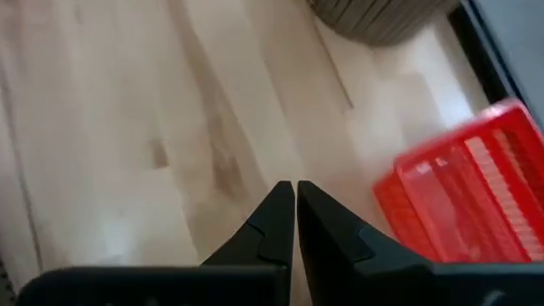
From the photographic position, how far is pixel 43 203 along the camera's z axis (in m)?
0.200

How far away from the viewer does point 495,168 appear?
0.808ft

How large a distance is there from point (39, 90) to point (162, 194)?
0.107 meters

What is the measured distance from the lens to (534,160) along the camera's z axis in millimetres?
223

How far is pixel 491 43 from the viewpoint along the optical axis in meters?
0.280

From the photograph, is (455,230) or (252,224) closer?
(252,224)

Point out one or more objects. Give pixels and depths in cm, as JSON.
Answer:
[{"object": "back red basket", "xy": [484, 196], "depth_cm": 25.9}]

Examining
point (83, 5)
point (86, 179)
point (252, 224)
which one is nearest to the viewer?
point (252, 224)

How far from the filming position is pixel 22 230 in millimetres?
195

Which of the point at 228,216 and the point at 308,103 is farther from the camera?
the point at 308,103

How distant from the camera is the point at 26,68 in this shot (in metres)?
0.216

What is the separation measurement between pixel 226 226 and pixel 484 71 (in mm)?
251

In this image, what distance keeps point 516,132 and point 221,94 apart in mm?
205

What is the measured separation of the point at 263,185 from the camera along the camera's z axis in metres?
0.229

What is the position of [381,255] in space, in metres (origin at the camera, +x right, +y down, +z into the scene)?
(0.020, 0.019, 0.061)

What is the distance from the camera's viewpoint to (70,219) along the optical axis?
201mm

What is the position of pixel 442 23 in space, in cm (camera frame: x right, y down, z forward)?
(15.2, -11.5, 29.1)

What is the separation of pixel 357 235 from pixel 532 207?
0.788ft
